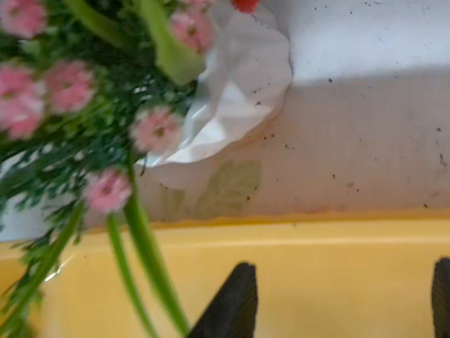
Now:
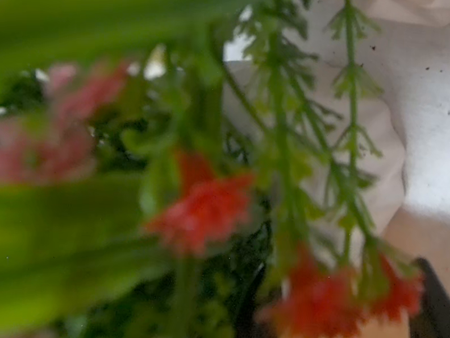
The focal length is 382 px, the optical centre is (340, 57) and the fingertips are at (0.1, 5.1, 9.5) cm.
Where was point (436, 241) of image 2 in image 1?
[318, 101]
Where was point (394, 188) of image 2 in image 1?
[284, 69]
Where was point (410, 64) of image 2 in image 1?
out of view
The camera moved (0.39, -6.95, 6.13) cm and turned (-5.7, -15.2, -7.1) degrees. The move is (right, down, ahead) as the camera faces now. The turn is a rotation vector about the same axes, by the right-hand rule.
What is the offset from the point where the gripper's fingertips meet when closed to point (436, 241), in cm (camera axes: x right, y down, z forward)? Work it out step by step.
In image 1: (318, 101)
Lens distortion: small
With the camera's turn undone = (318, 101) rotated by (5.7, 15.2, 7.1) degrees = (417, 66)
Disparity in y = 66 - 241 = -175 px
Pixels from centre = 66 - 57 = 9 px
Depth = (focal length × move down - pixels from centre × move ahead) / disparity = (382 × (-6.95) - 9 × 6.13) / (-175) = (-2654.9 - 55.17) / (-175) = -2710.07 / (-175) = 15.5 cm
Right of the camera ≈ 3.9 cm
Down from the camera ≈ 7.0 cm
Offset = (right, down, depth) - fingertips = (3.9, 7.0, 15.5) - (0.1, 5.1, 9.5) = (3.8, 1.9, 6.0) cm
Is that point where the fingertips would close? no
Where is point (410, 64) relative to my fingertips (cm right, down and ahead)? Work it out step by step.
In image 1: out of view, so can't triangulate
Estimated depth ≈ 17.2 cm
Right of the camera = (x - centre x) × depth / focal length = (410 - 340) × 17.2 / 382 = 3.2 cm
Down from the camera = (y - centre y) × depth / focal length = (64 - 57) × 17.2 / 382 = 0.3 cm
Offset = (right, down, depth) - fingertips = (3.2, 0.3, 17.2) - (0.1, 5.1, 9.5) = (3.1, -4.8, 7.7) cm
Is that point where the fingertips would close? no
